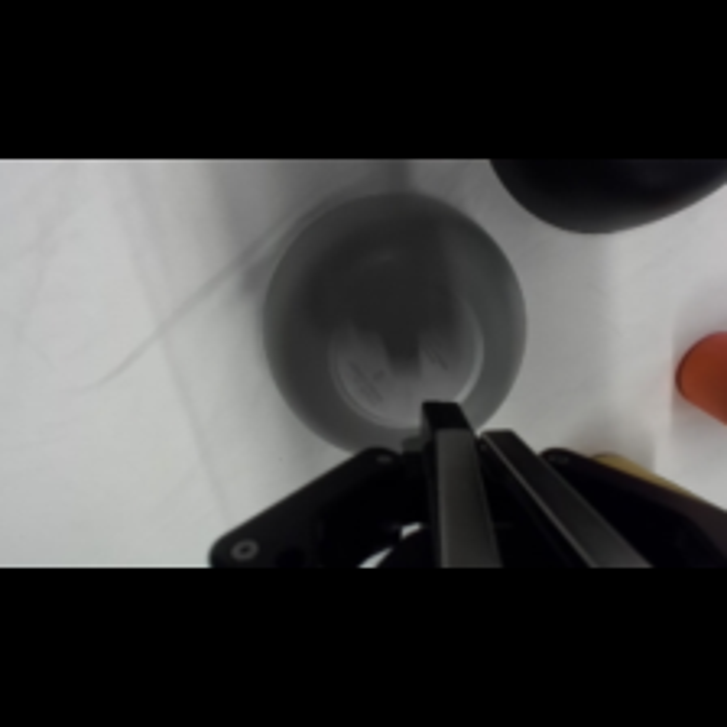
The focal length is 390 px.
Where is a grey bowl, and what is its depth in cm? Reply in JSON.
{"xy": [387, 306], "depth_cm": 20.7}
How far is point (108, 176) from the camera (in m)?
0.237
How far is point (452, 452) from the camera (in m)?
0.110
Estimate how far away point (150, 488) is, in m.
0.296
